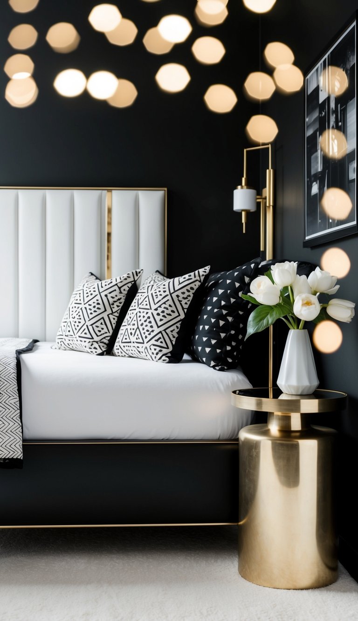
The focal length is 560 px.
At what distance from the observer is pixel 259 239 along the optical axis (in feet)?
10.9

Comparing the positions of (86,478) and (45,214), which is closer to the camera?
(86,478)

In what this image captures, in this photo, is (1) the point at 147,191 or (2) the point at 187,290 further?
(1) the point at 147,191

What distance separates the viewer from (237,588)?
5.73 feet

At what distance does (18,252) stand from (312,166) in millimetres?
1711

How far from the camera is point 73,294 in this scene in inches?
110

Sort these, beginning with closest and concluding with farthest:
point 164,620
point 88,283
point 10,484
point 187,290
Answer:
1. point 164,620
2. point 10,484
3. point 187,290
4. point 88,283

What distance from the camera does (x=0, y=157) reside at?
10.6 ft

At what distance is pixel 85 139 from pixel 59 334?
125 cm

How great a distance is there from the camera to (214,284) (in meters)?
2.31

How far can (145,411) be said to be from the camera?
1962 millimetres

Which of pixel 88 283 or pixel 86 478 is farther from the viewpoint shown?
pixel 88 283

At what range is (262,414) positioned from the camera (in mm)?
2150

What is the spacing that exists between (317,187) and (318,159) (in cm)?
11

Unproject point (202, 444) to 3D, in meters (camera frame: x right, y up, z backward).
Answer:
(0.08, -0.47, -1.96)

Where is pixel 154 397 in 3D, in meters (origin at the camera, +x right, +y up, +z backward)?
(-0.09, -0.30, -1.96)

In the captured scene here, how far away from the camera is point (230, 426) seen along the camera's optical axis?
1984 millimetres

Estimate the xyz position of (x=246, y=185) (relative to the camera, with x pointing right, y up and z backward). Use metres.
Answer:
(0.36, 0.66, -2.97)

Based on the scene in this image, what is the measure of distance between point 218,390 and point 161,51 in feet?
7.30

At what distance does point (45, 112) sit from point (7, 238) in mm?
767

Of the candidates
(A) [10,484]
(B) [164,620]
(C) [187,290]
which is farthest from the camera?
(C) [187,290]

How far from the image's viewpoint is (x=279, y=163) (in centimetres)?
296

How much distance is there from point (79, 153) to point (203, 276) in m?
1.39
